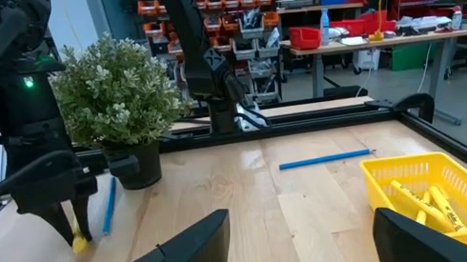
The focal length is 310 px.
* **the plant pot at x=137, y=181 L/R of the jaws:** Left
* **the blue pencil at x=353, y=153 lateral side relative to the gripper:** Right
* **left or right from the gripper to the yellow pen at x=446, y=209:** Right
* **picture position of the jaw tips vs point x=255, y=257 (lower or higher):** Higher
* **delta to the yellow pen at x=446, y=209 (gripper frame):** 18.3 centimetres right, 10.6 centimetres down and 20.5 centimetres forward
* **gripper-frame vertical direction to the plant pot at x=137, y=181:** Down
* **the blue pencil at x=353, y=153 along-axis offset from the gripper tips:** 41.2 centimetres
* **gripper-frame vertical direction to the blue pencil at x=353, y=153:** Down
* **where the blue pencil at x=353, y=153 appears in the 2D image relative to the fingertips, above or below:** Above
